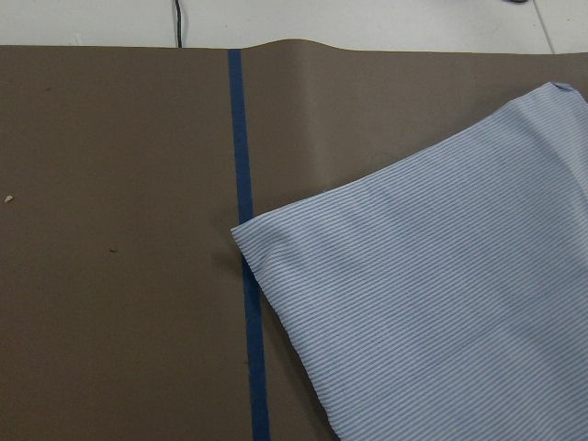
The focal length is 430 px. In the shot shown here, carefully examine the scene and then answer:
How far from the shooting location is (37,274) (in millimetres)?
264

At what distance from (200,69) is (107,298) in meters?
0.18

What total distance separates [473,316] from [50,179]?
29.9 centimetres

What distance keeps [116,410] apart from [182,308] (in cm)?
6.7

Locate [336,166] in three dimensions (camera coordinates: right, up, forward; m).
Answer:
(0.032, 0.042, 0.319)

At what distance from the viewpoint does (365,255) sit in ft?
0.96

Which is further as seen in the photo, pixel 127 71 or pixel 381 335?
pixel 127 71

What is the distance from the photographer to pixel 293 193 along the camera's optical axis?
12.05 inches

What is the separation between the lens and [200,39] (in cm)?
39.3

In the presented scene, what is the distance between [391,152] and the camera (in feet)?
1.08

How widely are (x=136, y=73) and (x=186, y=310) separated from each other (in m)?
0.18

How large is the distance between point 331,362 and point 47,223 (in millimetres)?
201

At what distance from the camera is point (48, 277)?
264 millimetres

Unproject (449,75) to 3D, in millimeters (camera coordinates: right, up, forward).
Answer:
(131, 125, 361)

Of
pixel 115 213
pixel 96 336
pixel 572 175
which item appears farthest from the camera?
pixel 572 175

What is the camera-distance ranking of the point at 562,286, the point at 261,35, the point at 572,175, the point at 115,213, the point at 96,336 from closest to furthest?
the point at 96,336 → the point at 115,213 → the point at 562,286 → the point at 572,175 → the point at 261,35

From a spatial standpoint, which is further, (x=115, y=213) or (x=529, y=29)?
(x=529, y=29)

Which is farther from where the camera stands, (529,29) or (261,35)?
(529,29)

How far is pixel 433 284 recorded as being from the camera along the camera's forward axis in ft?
0.96

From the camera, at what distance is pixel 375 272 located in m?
0.29

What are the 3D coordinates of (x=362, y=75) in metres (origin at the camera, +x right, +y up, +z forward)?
(0.055, 0.120, 0.349)

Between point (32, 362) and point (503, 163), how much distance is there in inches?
13.91

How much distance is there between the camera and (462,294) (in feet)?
0.96
